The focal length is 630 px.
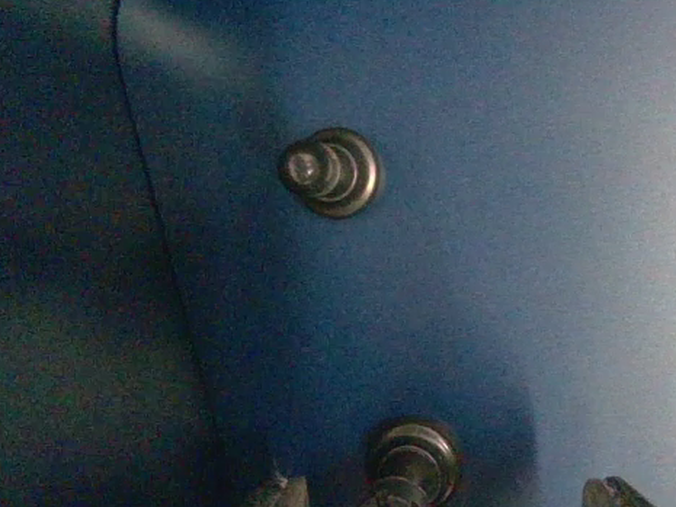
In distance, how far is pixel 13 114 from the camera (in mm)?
92

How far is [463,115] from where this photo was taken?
0.356 feet

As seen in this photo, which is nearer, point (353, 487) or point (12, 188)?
point (12, 188)

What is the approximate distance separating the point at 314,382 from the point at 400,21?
6.7 centimetres

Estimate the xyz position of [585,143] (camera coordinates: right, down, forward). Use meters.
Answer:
(0.042, -0.019, 0.103)

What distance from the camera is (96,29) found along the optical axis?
11.7 centimetres

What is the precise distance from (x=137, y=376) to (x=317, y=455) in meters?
0.037

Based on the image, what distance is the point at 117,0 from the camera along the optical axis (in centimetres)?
12.3

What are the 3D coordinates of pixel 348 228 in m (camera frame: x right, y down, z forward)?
(0.002, -0.004, 0.116)

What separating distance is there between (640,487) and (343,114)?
8.5 centimetres

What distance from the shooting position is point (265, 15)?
117mm

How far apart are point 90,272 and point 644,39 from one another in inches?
3.74

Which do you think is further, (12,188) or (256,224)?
(256,224)

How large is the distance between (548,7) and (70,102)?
0.078 metres

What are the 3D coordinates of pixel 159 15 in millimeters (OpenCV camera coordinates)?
(-32, -43, 122)

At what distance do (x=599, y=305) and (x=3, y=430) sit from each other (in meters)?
0.088

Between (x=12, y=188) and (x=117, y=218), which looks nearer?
(x=12, y=188)

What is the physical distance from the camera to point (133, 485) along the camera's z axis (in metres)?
0.098

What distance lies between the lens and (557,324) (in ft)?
0.348

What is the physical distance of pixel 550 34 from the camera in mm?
103

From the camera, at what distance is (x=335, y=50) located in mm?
114
